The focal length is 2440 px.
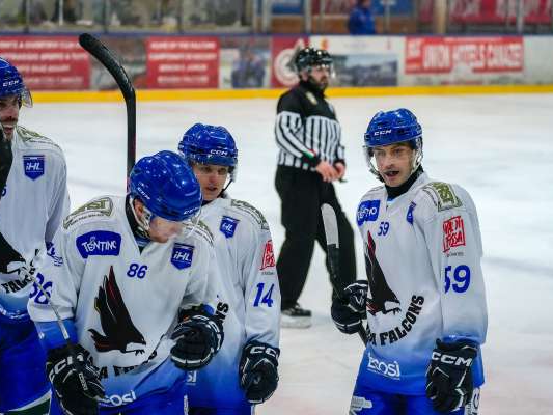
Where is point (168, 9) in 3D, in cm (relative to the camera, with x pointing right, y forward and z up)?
(-162, 3669, 297)

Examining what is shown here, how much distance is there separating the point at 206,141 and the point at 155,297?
1133 mm

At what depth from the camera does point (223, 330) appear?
6.80 meters

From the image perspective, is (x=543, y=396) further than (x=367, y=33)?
No

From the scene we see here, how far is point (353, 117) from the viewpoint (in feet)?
99.5

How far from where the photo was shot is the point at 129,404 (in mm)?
6434

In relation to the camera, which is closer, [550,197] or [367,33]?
[550,197]

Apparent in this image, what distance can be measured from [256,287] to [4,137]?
121 centimetres

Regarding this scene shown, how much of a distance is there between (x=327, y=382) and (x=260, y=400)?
4207mm

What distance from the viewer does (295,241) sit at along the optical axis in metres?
13.0

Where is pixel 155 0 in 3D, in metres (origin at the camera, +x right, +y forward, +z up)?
(-1.82, 36.50, 3.10)

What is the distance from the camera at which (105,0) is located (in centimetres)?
3525

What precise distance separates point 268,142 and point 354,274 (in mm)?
12867

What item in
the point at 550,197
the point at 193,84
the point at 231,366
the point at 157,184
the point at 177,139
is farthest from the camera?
the point at 193,84

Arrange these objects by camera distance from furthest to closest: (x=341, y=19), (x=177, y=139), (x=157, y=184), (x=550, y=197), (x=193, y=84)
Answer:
(x=341, y=19), (x=193, y=84), (x=177, y=139), (x=550, y=197), (x=157, y=184)

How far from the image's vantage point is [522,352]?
39.3 feet

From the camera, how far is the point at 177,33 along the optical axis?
1396 inches

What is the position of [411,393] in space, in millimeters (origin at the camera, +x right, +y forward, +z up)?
(384, 6945, -530)

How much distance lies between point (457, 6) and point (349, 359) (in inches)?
1195

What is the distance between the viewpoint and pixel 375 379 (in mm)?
7066

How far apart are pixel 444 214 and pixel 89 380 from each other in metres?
1.17

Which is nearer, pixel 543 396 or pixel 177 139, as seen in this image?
pixel 543 396

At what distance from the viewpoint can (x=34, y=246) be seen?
26.2ft
